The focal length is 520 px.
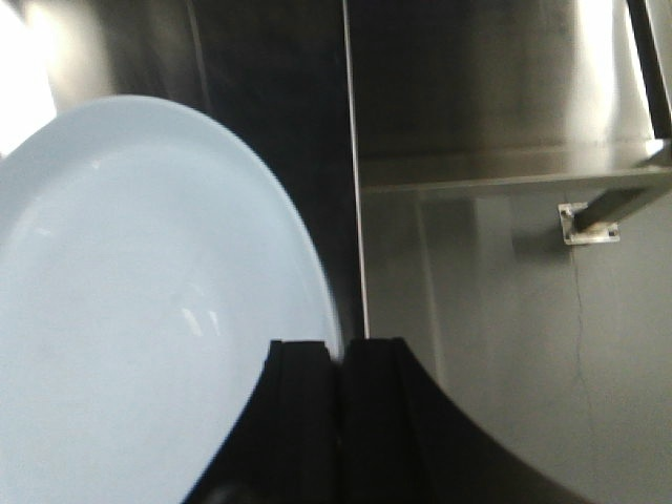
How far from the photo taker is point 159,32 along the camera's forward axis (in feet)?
0.838

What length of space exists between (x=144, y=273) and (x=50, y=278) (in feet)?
0.132

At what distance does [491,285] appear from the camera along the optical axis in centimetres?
98.5

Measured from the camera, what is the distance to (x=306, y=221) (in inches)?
8.97

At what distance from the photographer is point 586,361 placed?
35.71 inches

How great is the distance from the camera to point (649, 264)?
37.86 inches

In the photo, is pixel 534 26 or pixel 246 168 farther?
pixel 534 26

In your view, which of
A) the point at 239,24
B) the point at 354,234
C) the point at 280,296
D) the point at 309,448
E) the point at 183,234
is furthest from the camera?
the point at 239,24

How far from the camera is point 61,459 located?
0.599ft

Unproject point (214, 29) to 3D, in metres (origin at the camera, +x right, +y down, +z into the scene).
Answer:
(-0.059, -0.099, 0.255)

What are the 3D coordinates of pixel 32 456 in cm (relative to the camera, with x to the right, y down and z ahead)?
(-10.7, 7.8, 18.5)

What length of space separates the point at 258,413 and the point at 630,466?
1004 mm

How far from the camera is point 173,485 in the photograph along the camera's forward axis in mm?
171

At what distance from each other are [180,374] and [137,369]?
0.018m

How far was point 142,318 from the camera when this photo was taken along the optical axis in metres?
0.192

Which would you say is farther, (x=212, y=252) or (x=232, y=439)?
(x=212, y=252)

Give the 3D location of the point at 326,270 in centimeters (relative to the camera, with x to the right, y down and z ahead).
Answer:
(-0.4, 1.6, 22.1)

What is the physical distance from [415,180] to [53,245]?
0.520 meters

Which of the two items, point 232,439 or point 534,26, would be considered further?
point 534,26

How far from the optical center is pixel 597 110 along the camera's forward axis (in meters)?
0.685

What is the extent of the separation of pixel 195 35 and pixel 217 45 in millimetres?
13

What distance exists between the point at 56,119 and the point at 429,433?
17.8 cm

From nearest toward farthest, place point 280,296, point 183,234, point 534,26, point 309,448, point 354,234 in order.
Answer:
point 309,448, point 280,296, point 183,234, point 354,234, point 534,26
